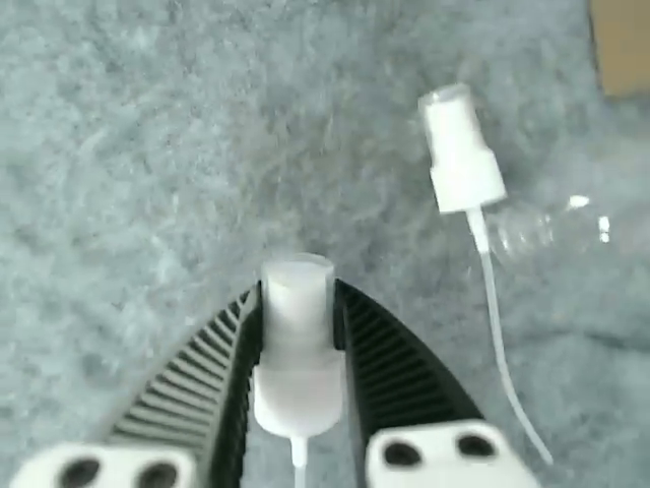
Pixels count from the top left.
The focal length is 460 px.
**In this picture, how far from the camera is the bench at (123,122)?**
0.158 m

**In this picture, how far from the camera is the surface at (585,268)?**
0.159 m

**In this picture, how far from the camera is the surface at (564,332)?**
0.161 m

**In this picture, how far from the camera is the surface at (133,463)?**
0.072 m

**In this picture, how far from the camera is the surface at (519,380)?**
0.164 m

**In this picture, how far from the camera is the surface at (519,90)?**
0.153 m

